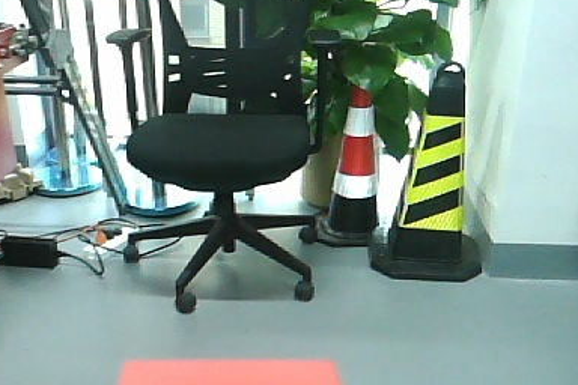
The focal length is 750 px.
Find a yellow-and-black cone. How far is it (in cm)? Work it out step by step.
Pixel: (349, 221)
Edge pixels: (341, 244), (374, 121)
Size in pixels = √((374 − 341)² + (244 − 121)²) = 127 px
Physical size ≈ 42.0 cm
Depth = focal length × physical size ÷ size in pixels = 750 × 42.0 ÷ 127 = 248.0 cm
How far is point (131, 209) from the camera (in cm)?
281.1
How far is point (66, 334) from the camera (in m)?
2.022
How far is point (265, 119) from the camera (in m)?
2.274
